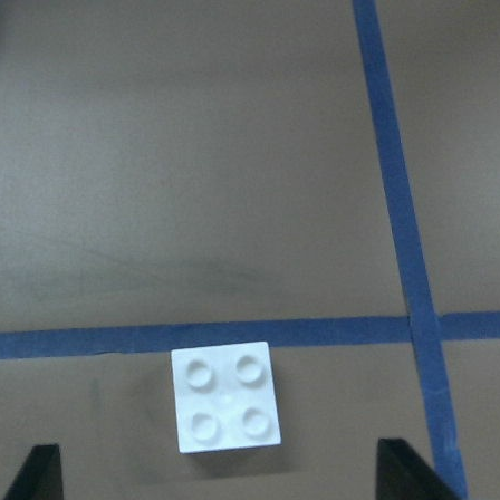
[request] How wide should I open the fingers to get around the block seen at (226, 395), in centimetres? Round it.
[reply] Side to side, the width of the block seen at (226, 395) is about 3 cm.
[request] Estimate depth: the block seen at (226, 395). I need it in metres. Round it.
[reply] The estimated depth of the block seen at (226, 395) from the camera is 0.16 m.
